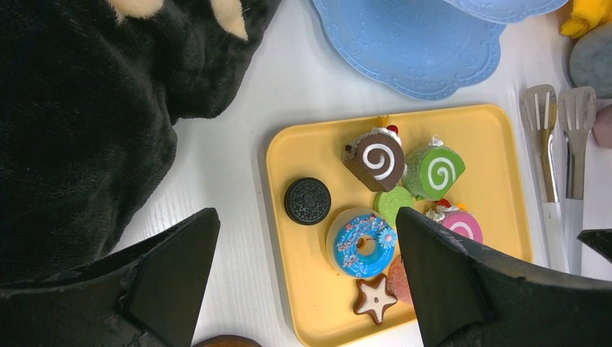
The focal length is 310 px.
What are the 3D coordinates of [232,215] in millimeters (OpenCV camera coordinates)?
(-73, 39, 293)

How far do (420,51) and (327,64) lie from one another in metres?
0.116

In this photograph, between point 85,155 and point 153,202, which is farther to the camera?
point 153,202

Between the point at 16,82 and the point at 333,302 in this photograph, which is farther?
the point at 333,302

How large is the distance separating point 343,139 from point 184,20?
191 mm

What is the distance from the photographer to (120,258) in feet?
0.282

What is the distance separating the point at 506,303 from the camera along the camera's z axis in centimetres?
7.0

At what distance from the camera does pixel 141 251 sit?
0.090 m

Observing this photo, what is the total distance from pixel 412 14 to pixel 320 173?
0.217 meters

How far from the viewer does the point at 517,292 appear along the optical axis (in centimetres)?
6.6

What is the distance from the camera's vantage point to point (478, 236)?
331mm

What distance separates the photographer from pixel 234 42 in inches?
9.42

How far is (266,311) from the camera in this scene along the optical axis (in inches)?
11.69

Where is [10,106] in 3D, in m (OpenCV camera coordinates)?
(-0.117, -0.026, 0.121)

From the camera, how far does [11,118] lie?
0.401 feet

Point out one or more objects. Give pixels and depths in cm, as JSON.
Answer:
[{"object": "blue doughnut", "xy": [361, 244], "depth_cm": 31.3}, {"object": "green roll", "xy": [434, 172], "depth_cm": 31.9}, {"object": "star biscuit", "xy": [374, 298], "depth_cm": 31.9}, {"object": "chocolate swirl roll", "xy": [374, 159], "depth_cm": 30.0}, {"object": "black sandwich biscuit", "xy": [307, 201], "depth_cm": 30.1}]

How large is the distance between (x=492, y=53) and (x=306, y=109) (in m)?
0.247

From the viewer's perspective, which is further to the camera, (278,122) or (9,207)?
(278,122)
